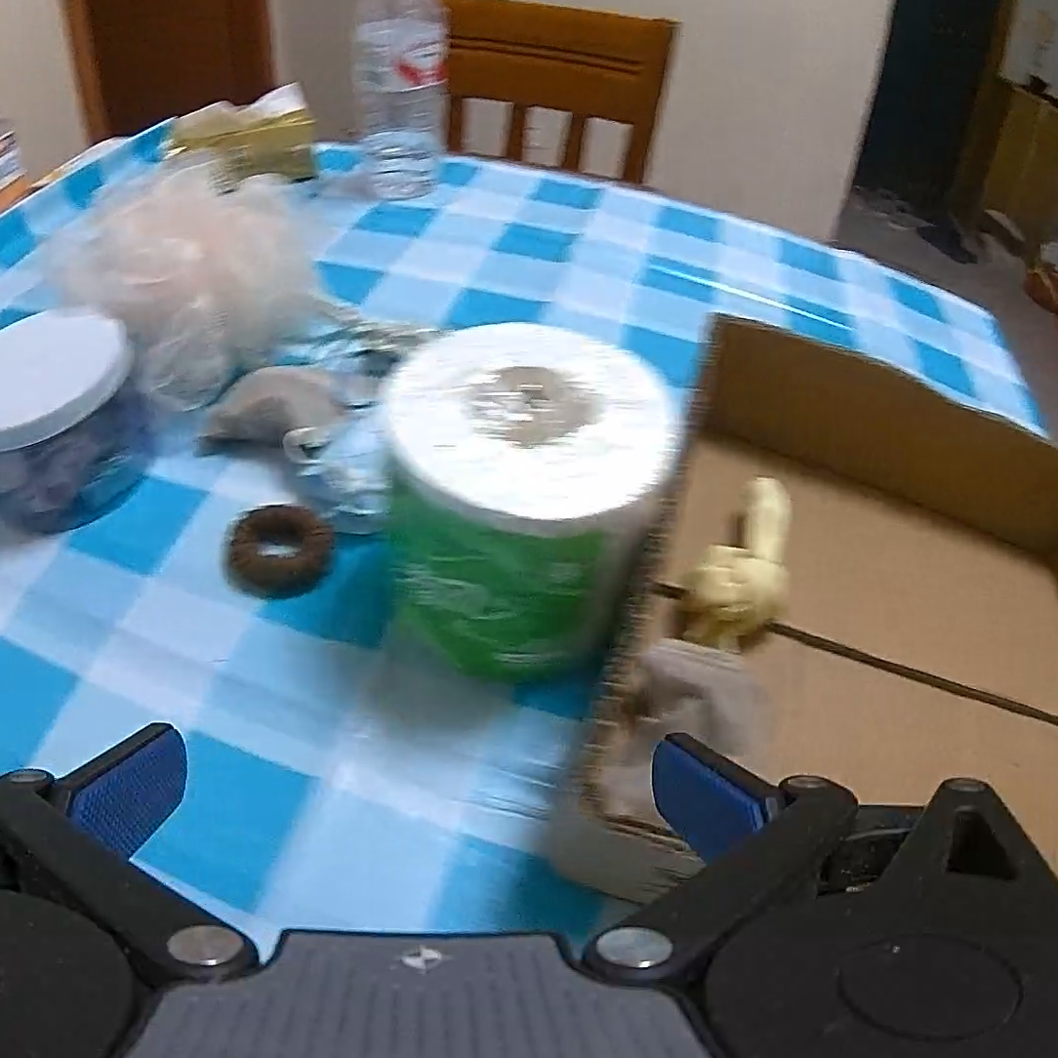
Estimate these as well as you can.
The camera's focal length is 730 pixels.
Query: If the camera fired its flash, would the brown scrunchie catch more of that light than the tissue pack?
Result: yes
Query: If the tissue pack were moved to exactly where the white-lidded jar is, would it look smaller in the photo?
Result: no
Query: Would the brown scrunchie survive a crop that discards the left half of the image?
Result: no
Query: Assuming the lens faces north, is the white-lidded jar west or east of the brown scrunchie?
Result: west
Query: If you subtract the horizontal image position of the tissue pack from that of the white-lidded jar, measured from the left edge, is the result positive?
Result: no
